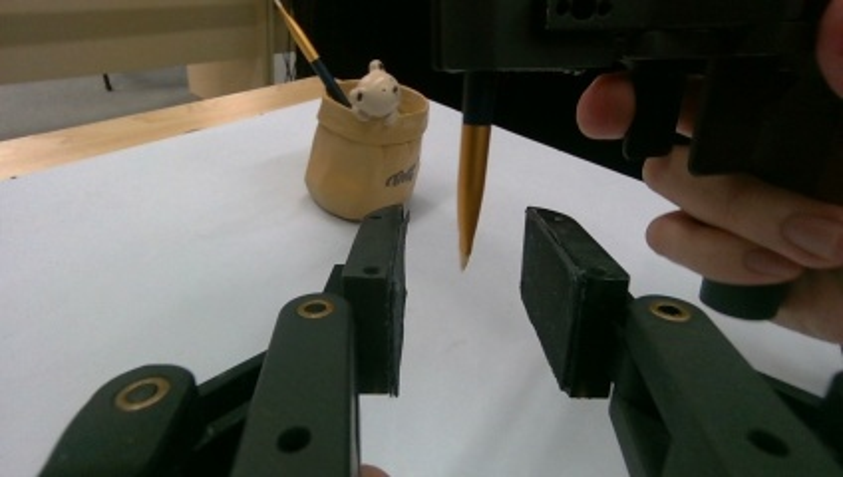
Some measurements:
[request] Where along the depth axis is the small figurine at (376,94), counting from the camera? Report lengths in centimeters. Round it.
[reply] 25cm.
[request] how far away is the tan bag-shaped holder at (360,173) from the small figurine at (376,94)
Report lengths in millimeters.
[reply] 55mm.
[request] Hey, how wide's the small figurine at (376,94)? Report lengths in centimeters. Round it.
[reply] 3cm.
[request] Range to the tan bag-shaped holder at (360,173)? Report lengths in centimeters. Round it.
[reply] 28cm.
